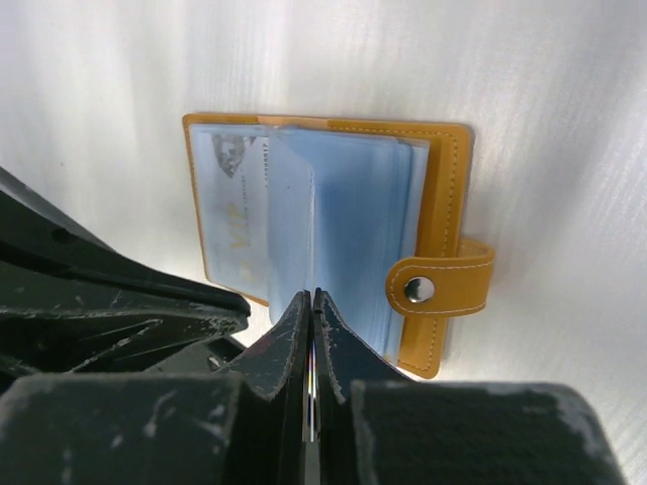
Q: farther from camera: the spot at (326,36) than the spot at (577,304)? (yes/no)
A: Yes
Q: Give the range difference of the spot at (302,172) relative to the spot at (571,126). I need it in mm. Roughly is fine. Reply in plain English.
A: The spot at (302,172) is 51 millimeters farther back.
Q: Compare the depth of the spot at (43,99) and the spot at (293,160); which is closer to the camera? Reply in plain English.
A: I'd say the spot at (293,160).
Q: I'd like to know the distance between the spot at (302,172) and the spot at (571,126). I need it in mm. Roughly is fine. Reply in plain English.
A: It comes to 97 millimeters.
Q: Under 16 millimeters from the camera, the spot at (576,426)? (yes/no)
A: No
